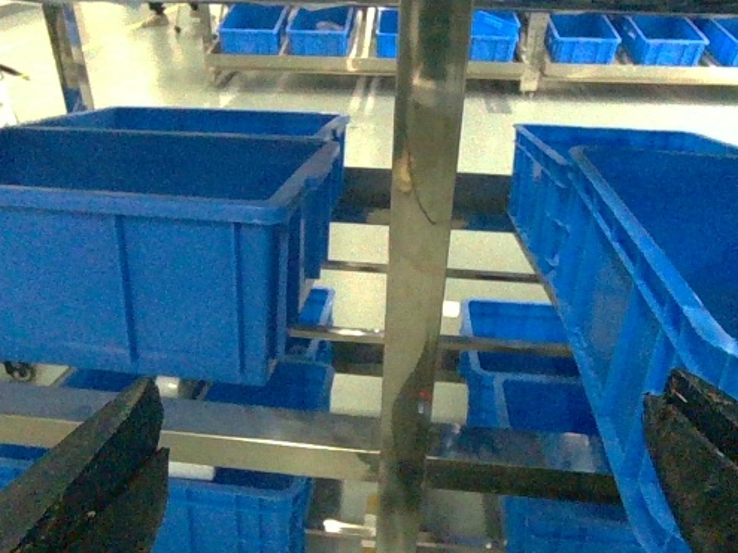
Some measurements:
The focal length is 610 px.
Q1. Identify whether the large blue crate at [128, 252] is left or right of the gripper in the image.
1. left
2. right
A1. 1.

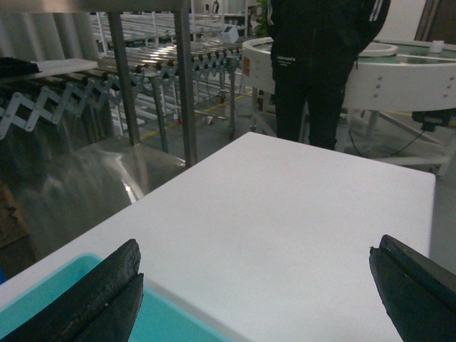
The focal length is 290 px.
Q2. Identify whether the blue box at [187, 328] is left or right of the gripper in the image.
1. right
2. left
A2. 2.

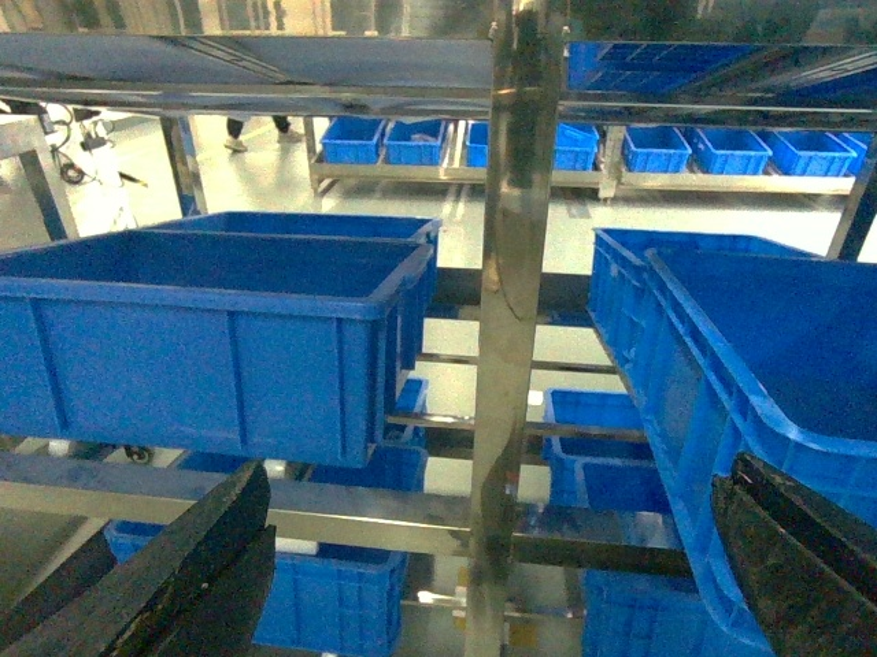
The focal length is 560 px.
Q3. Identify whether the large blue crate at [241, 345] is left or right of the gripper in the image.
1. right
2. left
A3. 2.

